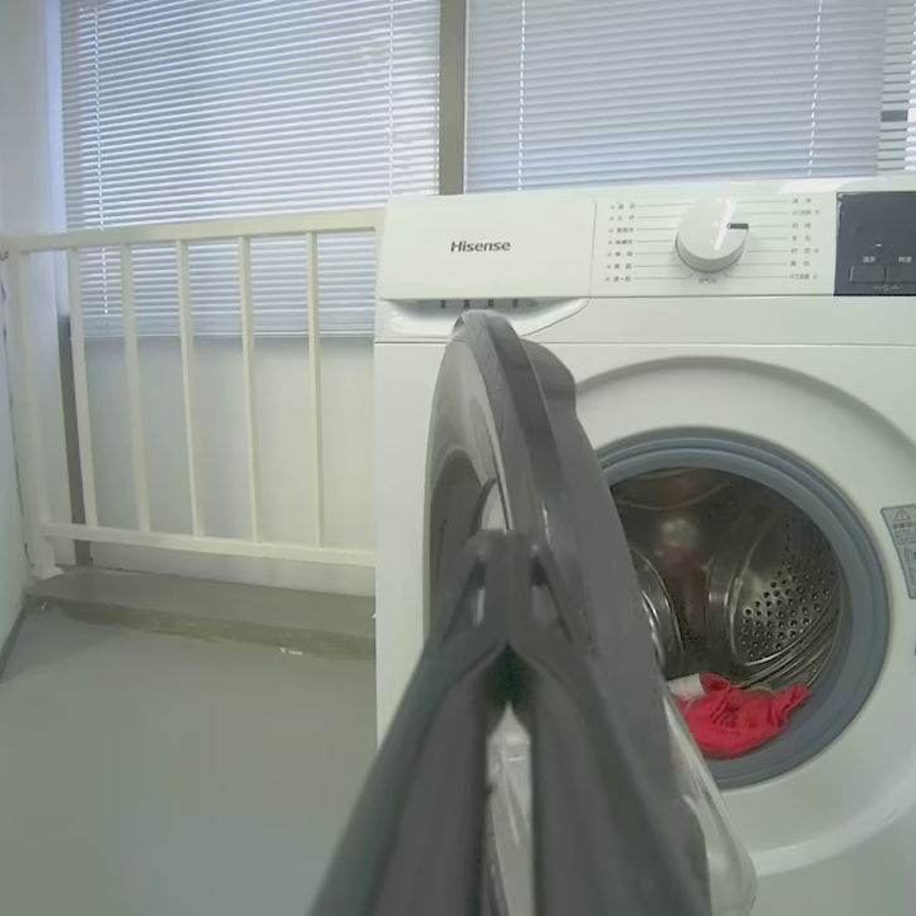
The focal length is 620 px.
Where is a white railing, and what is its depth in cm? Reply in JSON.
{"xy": [350, 220], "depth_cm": 138.5}
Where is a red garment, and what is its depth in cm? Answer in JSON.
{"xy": [735, 716], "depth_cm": 62.1}
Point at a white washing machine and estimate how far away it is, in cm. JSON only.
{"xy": [831, 339], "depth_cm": 49.7}
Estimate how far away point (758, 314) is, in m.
0.509
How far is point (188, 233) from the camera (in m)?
1.505
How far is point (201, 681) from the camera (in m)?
1.496
